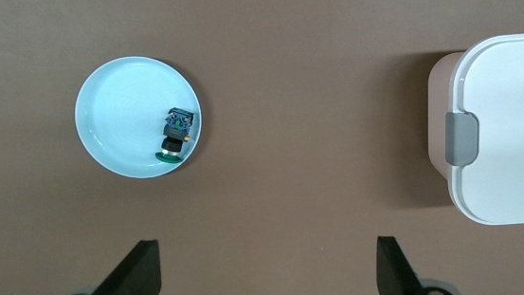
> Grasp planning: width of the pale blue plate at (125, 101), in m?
0.186 m or so.
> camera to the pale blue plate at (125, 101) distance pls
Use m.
Approximately 0.560 m.
